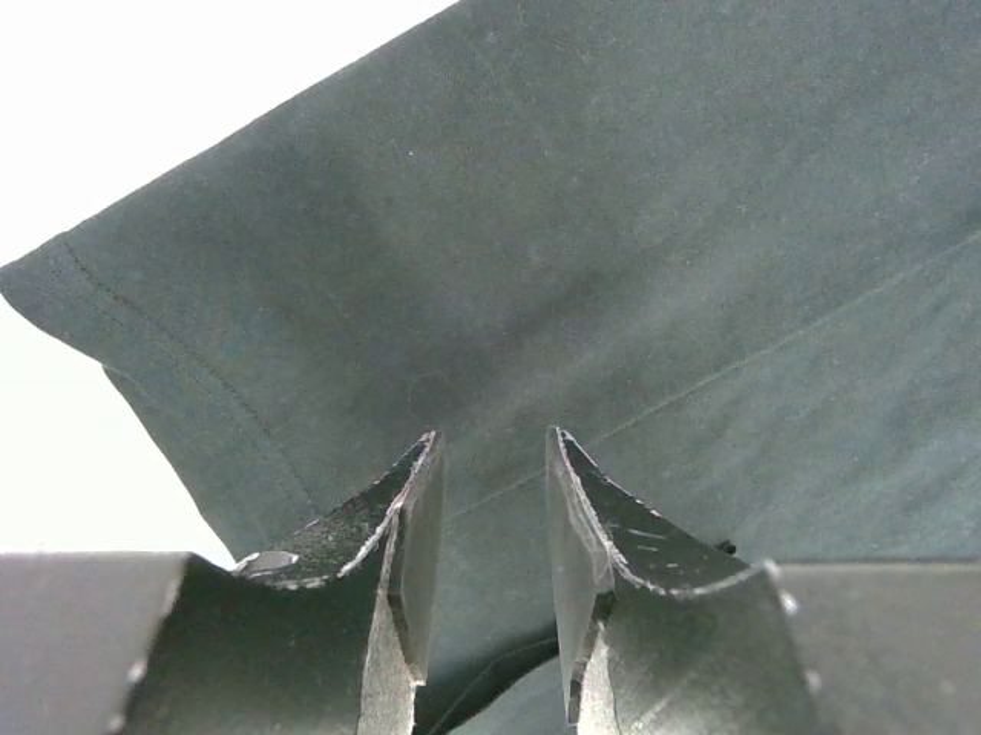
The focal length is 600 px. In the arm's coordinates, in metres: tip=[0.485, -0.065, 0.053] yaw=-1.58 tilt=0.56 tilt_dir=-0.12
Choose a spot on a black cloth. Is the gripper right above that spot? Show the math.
Black cloth: pixel (613, 231)
Going straight down, the gripper lands at: (485, 391)
Gap right in the picture ≈ 0.038 m
Gap up in the picture ≈ 0.047 m
Picture right, in the arm's axes = (cos(yaw), sin(yaw)) = (cos(-1.58), sin(-1.58)) = (-0.009, -1.000)
Picture up, in the arm's axes = (-sin(yaw), cos(yaw)) = (1.000, -0.009)
Move = gap right · picture right + gap up · picture up = 0.038 · (-0.009, -1.000) + 0.047 · (1.000, -0.009) = (0.047, -0.038) m
Target = tip + move = (0.485, -0.065) + (0.047, -0.038) = (0.532, -0.103) m
Distance to move = √(0.047² + (-0.038)²) = 0.060 m
Lined up (within 0.02 m)? 0.060 ≥ 0.02, so no
